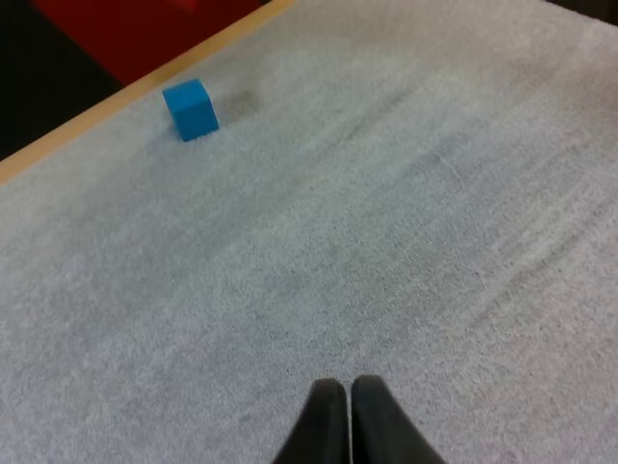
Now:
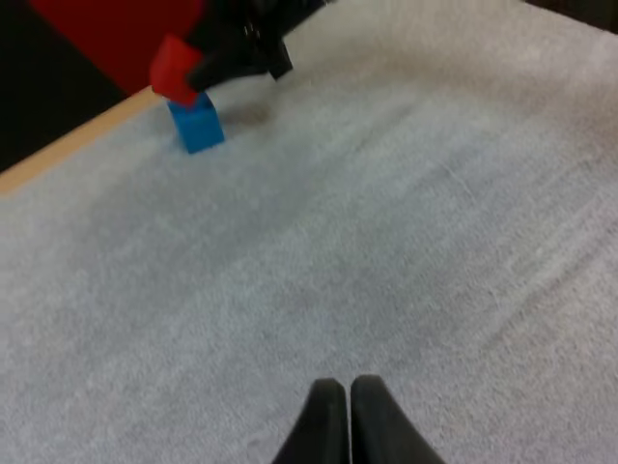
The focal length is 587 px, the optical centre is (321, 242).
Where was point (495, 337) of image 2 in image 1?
[481, 316]
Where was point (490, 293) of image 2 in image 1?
[477, 274]
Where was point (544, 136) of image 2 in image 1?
[533, 122]
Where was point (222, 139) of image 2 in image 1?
[216, 127]
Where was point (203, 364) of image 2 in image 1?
[196, 344]
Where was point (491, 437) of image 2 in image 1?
[476, 411]
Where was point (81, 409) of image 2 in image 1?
[77, 387]
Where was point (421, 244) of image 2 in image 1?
[410, 227]
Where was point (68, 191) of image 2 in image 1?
[65, 178]
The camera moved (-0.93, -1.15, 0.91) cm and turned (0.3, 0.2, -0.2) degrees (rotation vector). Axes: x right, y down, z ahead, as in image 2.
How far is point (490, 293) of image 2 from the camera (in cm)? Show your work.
Match in image 1: (477, 274)
Lens distortion: small
With the camera's turn undone = (477, 274) rotated by (-0.3, -0.2, 0.2) degrees = (475, 278)
Disparity in x = 475 - 490 = -15 px
Pixels from centre = 475 - 321 = 154 px
Depth = (focal length · move right - pixels from centre · move ahead) / disparity = (587 · (-0.93) - 154 · 0.91) / (-15) = (-545.91 - 140.14) / (-15) = -686.05 / (-15) = 45.7 cm
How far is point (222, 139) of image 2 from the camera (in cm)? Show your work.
Match in image 1: (216, 127)
Lens distortion: small
With the camera's turn undone = (216, 127) rotated by (-0.3, -0.2, 0.2) degrees = (214, 130)
Disparity in y = 130 - 139 = -9 px, too small to triangulate
Estimated depth ≈ 58.6 cm
